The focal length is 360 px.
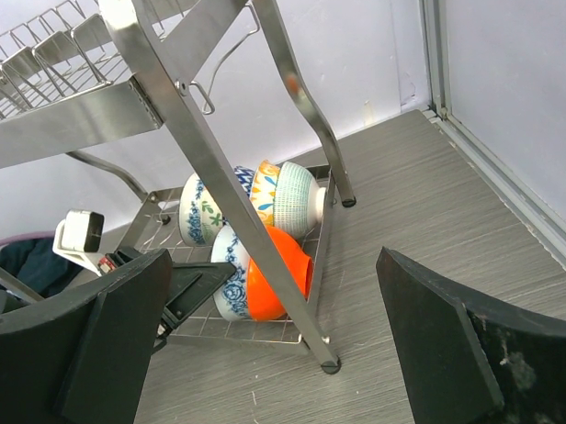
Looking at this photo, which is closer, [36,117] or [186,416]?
[36,117]

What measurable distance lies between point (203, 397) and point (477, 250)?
38.6 centimetres

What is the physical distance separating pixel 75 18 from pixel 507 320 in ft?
2.211

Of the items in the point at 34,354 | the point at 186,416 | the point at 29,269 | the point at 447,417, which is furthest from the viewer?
the point at 29,269

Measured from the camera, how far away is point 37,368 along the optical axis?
6.9 centimetres

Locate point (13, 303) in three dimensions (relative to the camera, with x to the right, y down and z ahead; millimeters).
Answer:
(-230, 78, 301)

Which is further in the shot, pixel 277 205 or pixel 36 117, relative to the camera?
pixel 277 205

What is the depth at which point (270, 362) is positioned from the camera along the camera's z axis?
0.444 m

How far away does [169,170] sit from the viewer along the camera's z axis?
2.419ft

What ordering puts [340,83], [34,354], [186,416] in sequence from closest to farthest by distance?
[34,354] → [186,416] → [340,83]

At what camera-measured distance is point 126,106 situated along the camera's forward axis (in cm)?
19.5

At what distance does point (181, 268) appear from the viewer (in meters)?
0.374

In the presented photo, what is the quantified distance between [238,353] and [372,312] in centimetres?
18.1

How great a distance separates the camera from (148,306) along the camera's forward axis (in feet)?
0.412

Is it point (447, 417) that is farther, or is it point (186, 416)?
point (186, 416)

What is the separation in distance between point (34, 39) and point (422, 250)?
25.93 inches

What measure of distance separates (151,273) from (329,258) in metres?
0.411

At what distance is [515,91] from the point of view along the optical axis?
47.9 centimetres

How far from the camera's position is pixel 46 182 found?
28.28 inches

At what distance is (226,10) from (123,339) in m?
0.245

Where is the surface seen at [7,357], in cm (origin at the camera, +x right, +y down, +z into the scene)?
(-4.8, 2.5, 6.1)

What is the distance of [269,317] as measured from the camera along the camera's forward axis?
398 millimetres

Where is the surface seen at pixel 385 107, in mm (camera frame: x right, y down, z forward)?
(201, -205, 710)
